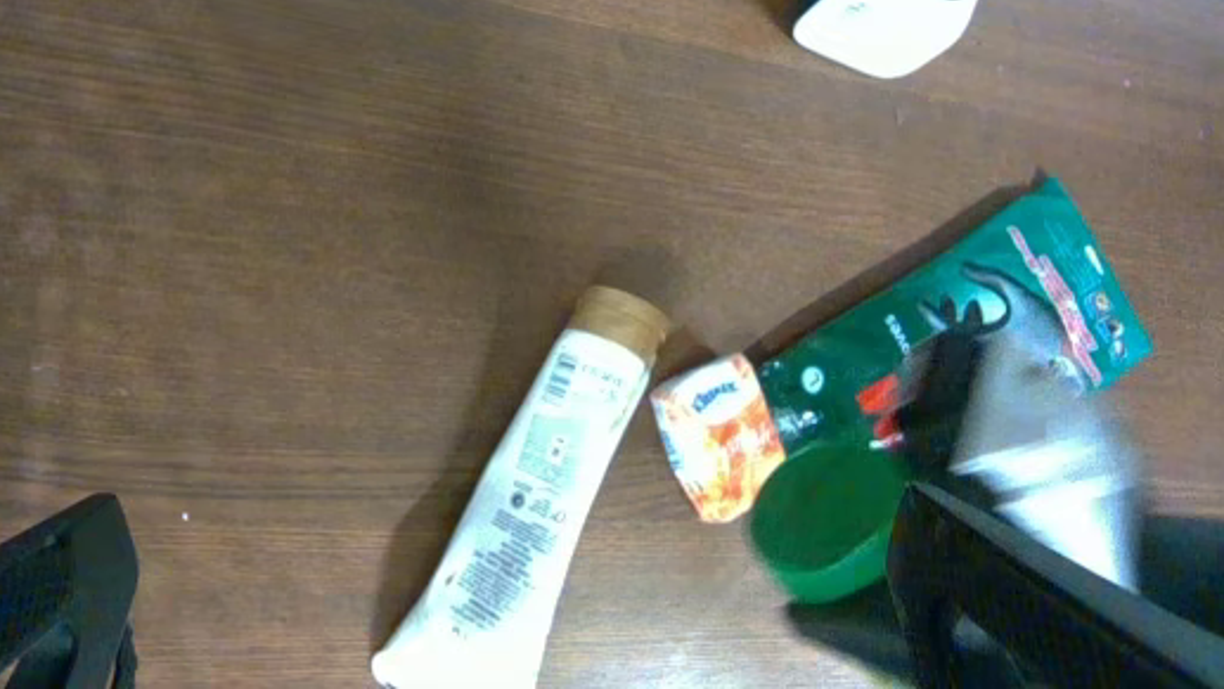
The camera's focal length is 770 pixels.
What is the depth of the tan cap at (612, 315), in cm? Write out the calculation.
Real span ≈ 4.6 cm
Endpoints: (578, 299), (664, 340)
Span in pixels = √((664 - 578)² + (340 - 299)²) = 95 px
Distance = focal length × real span / span in pixels = 770 × 4.6 / 95 = 37.3 cm
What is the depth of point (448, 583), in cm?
34.6
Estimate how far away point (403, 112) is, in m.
0.400
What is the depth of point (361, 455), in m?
0.367
